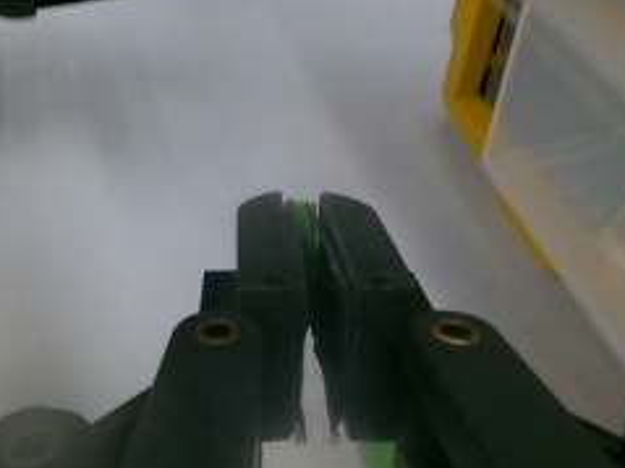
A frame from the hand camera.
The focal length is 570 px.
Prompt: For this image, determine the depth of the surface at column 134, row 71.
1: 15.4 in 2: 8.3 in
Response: 1

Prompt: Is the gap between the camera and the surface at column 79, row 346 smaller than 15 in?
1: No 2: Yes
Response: 2

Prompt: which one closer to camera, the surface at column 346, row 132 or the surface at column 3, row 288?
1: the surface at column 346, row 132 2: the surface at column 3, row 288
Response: 2

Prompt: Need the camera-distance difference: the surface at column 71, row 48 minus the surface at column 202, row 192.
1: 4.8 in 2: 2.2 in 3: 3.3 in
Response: 3

